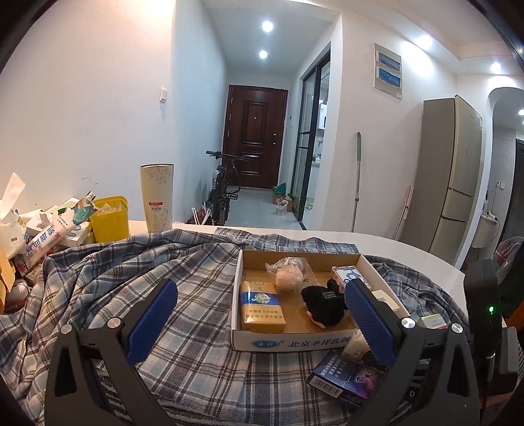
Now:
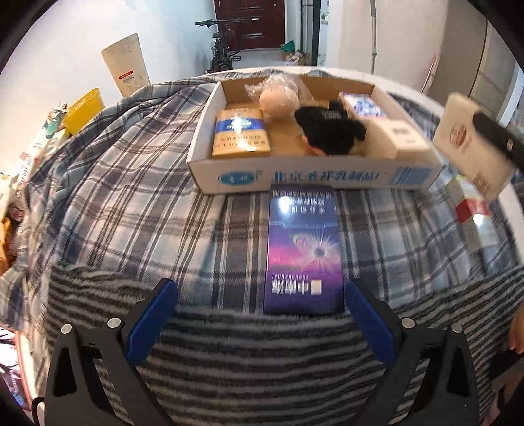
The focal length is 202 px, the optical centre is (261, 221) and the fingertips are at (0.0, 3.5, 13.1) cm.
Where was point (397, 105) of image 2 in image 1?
[377, 272]
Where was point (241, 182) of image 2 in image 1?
[266, 346]
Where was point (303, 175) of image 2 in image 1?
[310, 343]
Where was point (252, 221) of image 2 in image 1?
[272, 372]
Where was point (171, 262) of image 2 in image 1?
[208, 395]
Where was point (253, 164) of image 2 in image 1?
[277, 337]
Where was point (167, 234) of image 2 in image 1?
[203, 374]
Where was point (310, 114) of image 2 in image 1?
[314, 294]
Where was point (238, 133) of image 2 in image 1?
[262, 307]
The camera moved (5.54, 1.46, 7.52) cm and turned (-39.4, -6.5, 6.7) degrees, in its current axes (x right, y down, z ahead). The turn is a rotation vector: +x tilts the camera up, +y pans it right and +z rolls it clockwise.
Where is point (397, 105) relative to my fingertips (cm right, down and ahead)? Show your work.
In image 1: (377, 272)
Lens distortion: too large to triangulate
Depth by eye ≈ 18.8 cm
Right of the camera ≈ 17.9 cm
Down from the camera ≈ -15.4 cm
Offset = (right, down, depth) - fingertips = (17.9, -15.4, 18.8) - (0.0, 3.5, 13.1) = (17.9, -18.9, 5.7) cm
Between the fingers? no
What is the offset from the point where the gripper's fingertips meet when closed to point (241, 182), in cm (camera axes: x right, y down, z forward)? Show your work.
In image 1: (266, 346)
Lens distortion: large, but it mostly cancels out here
Without the rotation = (266, 346) rotated by (39.4, 6.5, -6.7) degrees = (293, 192)
Shift in x = 293 - 241 = 52 px
Pixels from centre = 293 - 261 = 32 px
Depth = (focal length · move right - pixels from centre · move ahead) / shift = (202 · 5.54 - 32 · 7.52) / 52 = (1119.08 - 240.64) / 52 = 878.44 / 52 = 16.9 cm
Right of the camera = (x - centre x) · depth / focal length = (241 - 261) · 16.9 / 202 = -1.7 cm
Down from the camera = (y - centre y) · depth / focal length = (182 - 221) · 16.9 / 202 = -3.3 cm
Offset = (right, down, depth) - fingertips = (-1.7, -3.3, 16.9) - (0.0, 3.5, 13.1) = (-1.7, -6.8, 3.8) cm
Between the fingers? no
